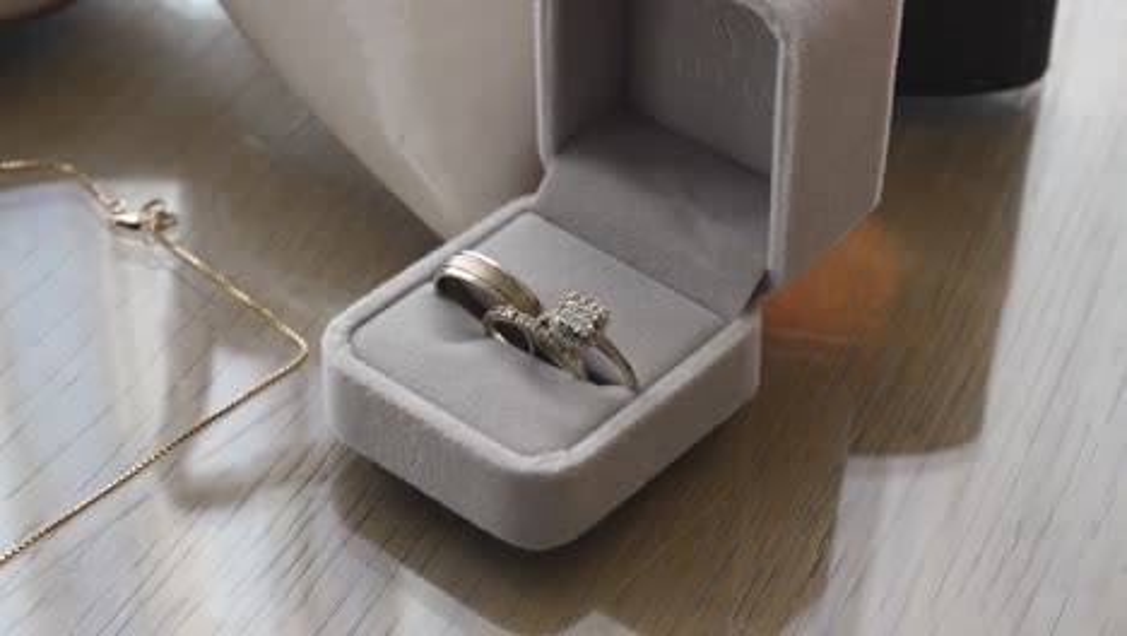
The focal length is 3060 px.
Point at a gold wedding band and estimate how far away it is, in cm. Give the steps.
Location: (482, 285)
Edges: (437, 271), (543, 309)
Apparent span = √((543 - 437)² + (309 - 271)²) = 113 px
Actual span ≈ 1.9 cm
Distance from the camera = focal length × actual span / apparent span = 3060 × 1.9 / 113 = 51.5 cm
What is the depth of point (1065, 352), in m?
0.54
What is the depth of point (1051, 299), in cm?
55.3
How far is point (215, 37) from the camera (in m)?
0.63
